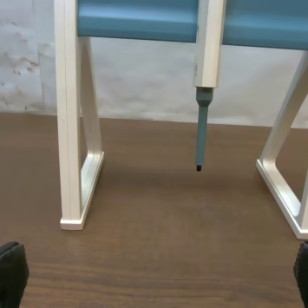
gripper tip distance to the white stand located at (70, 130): 23.0 centimeters
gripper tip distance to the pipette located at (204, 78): 20.6 centimeters
